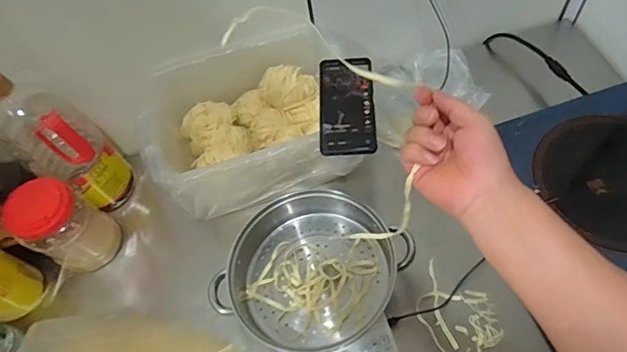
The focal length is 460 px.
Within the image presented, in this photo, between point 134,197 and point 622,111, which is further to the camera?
point 134,197

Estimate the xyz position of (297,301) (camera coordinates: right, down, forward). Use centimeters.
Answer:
(-2.3, 18.1, 66.4)

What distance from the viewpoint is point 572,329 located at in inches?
14.33

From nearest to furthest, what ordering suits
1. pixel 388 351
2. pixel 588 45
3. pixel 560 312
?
pixel 560 312
pixel 388 351
pixel 588 45

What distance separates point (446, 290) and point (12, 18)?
76.0 cm

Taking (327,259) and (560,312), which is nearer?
(560,312)

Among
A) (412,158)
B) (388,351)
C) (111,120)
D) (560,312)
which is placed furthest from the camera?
(111,120)

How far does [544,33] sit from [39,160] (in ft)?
3.376

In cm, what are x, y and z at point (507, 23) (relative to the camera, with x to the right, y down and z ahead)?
(45.8, -36.1, 104.5)

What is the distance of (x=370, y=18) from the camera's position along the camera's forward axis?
83.9 cm

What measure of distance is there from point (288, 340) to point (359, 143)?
0.961 feet

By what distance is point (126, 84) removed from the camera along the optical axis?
2.652ft

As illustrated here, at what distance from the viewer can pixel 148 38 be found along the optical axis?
2.620 feet

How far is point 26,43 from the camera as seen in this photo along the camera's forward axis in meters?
0.713

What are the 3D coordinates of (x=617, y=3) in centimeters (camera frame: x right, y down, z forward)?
(57.4, -32.7, 82.4)

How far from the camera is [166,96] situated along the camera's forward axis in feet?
2.607

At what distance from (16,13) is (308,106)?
17.60 inches

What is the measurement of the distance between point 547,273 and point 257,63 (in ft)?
1.938

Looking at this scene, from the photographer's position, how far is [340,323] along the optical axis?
646mm

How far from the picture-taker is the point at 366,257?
2.273ft

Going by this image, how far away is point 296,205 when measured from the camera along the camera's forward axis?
2.277ft

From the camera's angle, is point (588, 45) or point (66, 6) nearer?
point (66, 6)

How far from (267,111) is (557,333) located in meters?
0.540
